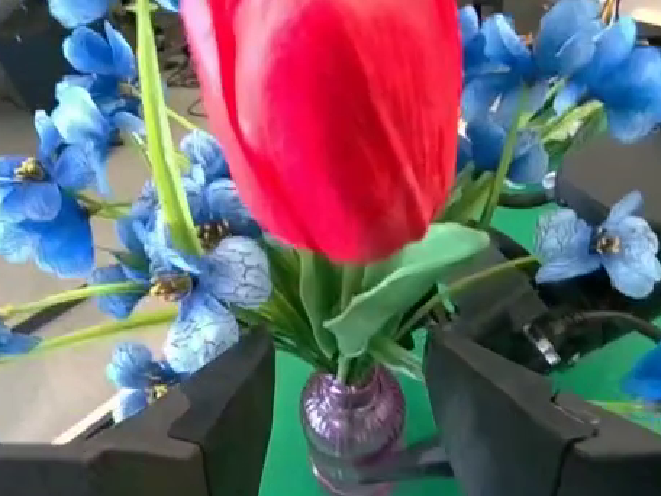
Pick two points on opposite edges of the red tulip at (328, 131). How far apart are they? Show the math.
Actual span ≈ 3.3 cm
Edge pixels: (212, 131), (455, 131)
Span in the image = 455 - 212 = 243 px
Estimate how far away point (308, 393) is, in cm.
25.4
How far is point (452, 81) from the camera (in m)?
0.061
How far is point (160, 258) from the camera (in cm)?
10.9
